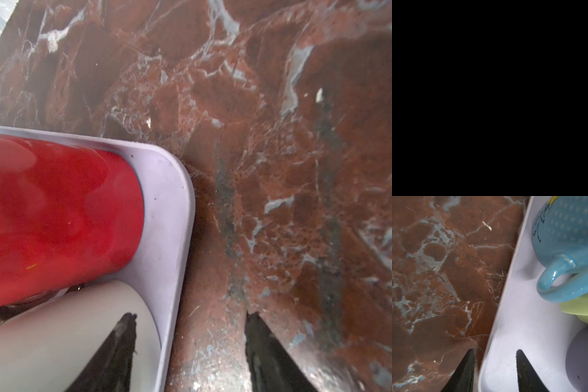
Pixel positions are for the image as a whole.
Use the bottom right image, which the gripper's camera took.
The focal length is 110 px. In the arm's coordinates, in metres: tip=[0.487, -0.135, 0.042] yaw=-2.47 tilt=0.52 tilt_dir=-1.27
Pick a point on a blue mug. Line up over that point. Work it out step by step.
Blue mug: at (586, 229)
Spot straight below the gripper: (491, 344)
Error right in the picture ~ 0.059 m
Error up in the picture ~ 0.091 m
Picture right, in the arm's axes = (cos(yaw), sin(yaw)) = (cos(-2.47), sin(-2.47)) = (-0.783, -0.622)
Picture up, in the arm's axes = (-sin(yaw), cos(yaw)) = (0.622, -0.783)
Move = error right * picture right + error up * picture up = 0.059 * (-0.783, -0.622) + 0.091 * (0.622, -0.783) = (0.010, -0.108) m
Target = tip + move = (0.487, -0.135) + (0.010, -0.108) = (0.497, -0.243) m
Length of the move = sqrt(0.010**2 + (-0.108)**2) = 0.108 m
Lined up already (within 0.02 m)? 0.108 >= 0.02, so no
